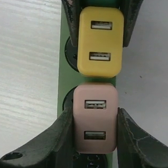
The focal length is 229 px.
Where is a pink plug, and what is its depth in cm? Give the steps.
Location: (95, 123)
Edge pixels: (94, 153), (96, 83)
Size in pixels = √((96 - 94)² + (153 - 83)²) = 70 px
Real size ≈ 4.1 cm
Distance = focal length · real size / size in pixels = 229 · 4.1 / 70 = 13.4 cm
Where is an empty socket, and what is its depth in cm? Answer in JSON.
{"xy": [91, 162], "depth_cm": 17.8}
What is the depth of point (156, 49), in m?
0.21
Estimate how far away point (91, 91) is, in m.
0.13
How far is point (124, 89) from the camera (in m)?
0.21
